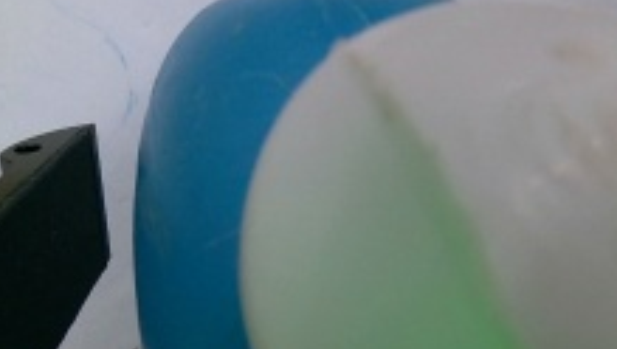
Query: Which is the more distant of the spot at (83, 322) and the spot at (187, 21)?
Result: spot at (187, 21)
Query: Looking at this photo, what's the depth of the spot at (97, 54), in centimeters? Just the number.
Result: 23.9
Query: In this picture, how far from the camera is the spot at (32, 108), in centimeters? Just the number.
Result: 23.0
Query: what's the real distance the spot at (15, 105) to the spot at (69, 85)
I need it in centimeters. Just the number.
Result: 2.1
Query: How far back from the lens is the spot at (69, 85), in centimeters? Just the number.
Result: 23.4
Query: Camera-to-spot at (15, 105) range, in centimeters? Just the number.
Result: 23.0
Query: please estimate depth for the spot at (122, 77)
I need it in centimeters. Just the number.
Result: 23.7
